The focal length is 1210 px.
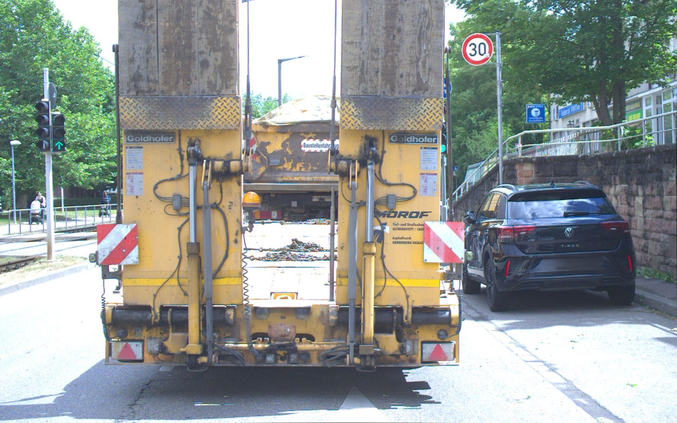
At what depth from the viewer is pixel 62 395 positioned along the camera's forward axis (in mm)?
9068

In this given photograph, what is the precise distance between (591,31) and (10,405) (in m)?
21.3

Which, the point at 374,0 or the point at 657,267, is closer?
the point at 374,0

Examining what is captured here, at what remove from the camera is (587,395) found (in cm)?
903

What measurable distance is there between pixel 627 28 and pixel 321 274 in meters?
16.0

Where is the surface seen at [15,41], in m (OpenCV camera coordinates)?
(-17.57, -9.03, 66.22)

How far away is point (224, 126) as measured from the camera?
8.31 m

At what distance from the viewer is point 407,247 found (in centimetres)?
870

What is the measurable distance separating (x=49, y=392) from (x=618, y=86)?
61.6 ft

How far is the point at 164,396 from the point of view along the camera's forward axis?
8986 mm

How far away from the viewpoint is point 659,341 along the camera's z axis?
467 inches

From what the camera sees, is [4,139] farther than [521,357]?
Yes

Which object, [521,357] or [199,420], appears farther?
[521,357]

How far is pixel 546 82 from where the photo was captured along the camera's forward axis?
981 inches

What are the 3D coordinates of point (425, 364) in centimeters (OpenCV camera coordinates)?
(63, 111, 861)

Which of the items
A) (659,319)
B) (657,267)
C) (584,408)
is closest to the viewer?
(584,408)

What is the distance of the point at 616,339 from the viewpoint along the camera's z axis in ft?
39.6

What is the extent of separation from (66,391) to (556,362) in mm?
4297

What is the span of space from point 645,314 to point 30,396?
7.85m

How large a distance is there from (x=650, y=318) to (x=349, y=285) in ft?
20.7

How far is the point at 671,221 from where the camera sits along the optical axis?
661 inches

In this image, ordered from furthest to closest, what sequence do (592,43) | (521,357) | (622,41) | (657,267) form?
(592,43)
(622,41)
(657,267)
(521,357)

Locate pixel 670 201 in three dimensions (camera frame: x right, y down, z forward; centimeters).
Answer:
(465, -8, 1678)
